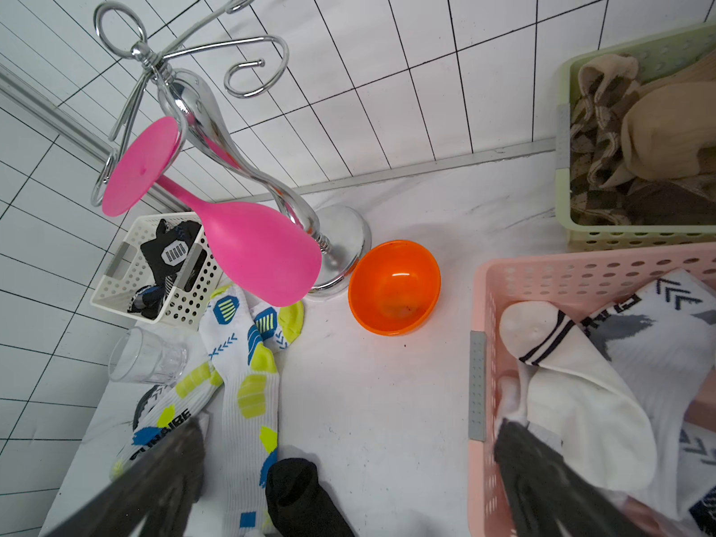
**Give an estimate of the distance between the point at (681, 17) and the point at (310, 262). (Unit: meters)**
They're about 0.416m apart.

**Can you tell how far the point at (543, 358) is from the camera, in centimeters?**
Close to 27.1cm.

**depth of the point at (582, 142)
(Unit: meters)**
0.345m from the camera.

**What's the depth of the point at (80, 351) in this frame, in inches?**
Roughly 24.5in from the viewpoint.

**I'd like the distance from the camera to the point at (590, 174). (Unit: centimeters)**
31.4cm.

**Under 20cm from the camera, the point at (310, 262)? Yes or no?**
no

